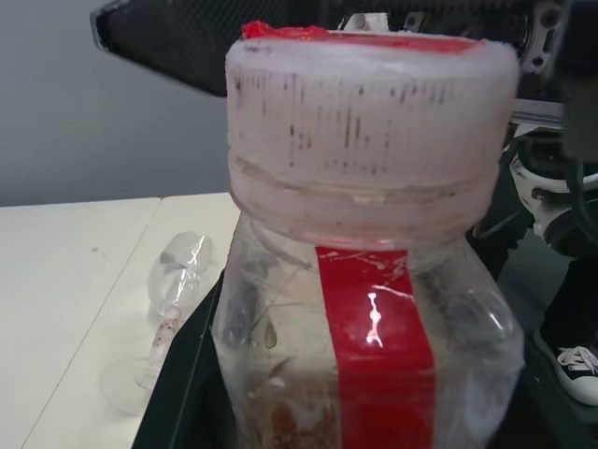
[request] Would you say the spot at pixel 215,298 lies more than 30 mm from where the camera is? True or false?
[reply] true
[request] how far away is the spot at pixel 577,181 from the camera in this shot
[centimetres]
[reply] 22.1 cm
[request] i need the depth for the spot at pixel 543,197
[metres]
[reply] 0.263 m
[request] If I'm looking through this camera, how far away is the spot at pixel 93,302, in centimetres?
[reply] 39.5 cm
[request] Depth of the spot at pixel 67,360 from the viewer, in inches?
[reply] 13.0 in
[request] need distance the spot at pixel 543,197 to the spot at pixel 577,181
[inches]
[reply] 1.7 in
